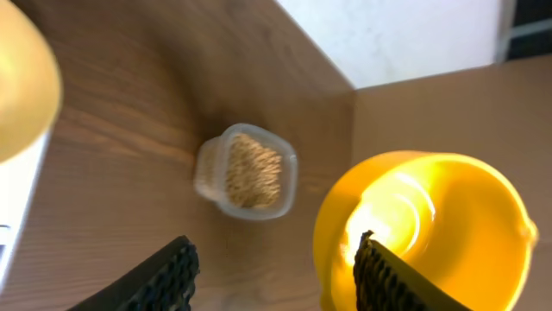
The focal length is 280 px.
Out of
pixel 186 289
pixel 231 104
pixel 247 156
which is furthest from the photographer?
pixel 231 104

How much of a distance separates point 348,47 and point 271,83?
0.269m

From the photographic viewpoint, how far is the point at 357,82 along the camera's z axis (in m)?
0.846

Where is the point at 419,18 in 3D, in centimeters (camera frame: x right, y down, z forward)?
(28.3, -27.5, 55.7)

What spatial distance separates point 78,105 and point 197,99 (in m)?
0.146

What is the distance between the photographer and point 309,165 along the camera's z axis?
2.101ft

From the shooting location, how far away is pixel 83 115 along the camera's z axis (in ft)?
0.889

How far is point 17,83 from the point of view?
7.71 inches

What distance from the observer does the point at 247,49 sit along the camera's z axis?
1.543 ft

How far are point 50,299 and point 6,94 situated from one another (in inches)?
7.10

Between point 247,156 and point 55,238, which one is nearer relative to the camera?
point 55,238

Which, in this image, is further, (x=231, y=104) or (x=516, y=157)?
(x=516, y=157)

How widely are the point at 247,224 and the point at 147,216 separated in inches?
7.12

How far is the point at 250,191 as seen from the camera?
39.7 centimetres

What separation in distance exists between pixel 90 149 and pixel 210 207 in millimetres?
174

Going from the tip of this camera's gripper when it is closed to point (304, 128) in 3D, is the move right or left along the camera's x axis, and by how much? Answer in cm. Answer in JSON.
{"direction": "right", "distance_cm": 5.8}

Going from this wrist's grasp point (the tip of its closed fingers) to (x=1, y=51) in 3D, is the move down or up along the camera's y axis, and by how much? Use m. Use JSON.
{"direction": "up", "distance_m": 0.104}

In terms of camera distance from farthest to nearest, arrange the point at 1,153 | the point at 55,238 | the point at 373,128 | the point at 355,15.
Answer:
the point at 373,128, the point at 355,15, the point at 55,238, the point at 1,153

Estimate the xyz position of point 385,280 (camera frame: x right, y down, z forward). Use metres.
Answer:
(0.026, 0.031, 0.069)

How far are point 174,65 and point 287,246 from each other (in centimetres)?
39.4

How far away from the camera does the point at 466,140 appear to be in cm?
67.2

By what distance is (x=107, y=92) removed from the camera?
28.9cm

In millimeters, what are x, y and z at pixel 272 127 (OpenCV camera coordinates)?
(-10, -53, 529)

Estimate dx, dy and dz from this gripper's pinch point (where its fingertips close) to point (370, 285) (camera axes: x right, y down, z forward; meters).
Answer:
(0.027, 0.003, -0.017)

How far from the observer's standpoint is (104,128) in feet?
0.943

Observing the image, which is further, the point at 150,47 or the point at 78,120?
the point at 150,47

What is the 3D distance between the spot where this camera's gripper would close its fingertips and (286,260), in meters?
0.499
